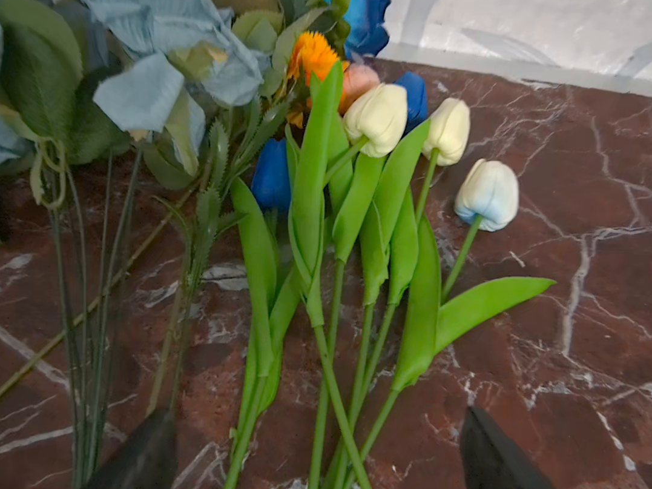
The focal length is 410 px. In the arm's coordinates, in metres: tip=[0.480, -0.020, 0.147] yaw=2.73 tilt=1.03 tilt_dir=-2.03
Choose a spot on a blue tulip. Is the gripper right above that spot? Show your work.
Blue tulip: at (272, 179)
Where the gripper would land: (292, 457)
Error right in the picture ≈ -0.015 m
Error up in the picture ≈ 0.134 m
Picture right, in the arm's axes = (cos(yaw), sin(yaw)) = (cos(2.73), sin(2.73)) = (-0.916, 0.400)
Picture up, in the arm's axes = (-sin(yaw), cos(yaw)) = (-0.400, -0.916)
Move = error right · picture right + error up · picture up = -0.015 · (-0.916, 0.400) + 0.134 · (-0.400, -0.916) = (-0.040, -0.129) m
Goal = tip + move = (0.480, -0.020) + (-0.040, -0.129) = (0.440, -0.149) m
Distance to move = √((-0.040)² + (-0.129)²) = 0.135 m
Lined up (within 0.02 m)? 0.135 ≥ 0.02, so no
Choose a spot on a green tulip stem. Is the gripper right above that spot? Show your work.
Green tulip stem: at (434, 153)
Where the gripper would land: (292, 457)
Error right in the picture ≈ 0.094 m
Error up in the picture ≈ 0.167 m
Picture right, in the arm's axes = (cos(yaw), sin(yaw)) = (cos(2.73), sin(2.73)) = (-0.916, 0.400)
Picture up, in the arm's axes = (-sin(yaw), cos(yaw)) = (-0.400, -0.916)
Move = error right · picture right + error up · picture up = 0.094 · (-0.916, 0.400) + 0.167 · (-0.400, -0.916) = (-0.153, -0.115) m
Goal = tip + move = (0.480, -0.020) + (-0.153, -0.115) = (0.327, -0.135) m
Distance to move = √((-0.153)² + (-0.115)²) = 0.191 m
Lined up (within 0.02 m)? 0.191 ≥ 0.02, so no
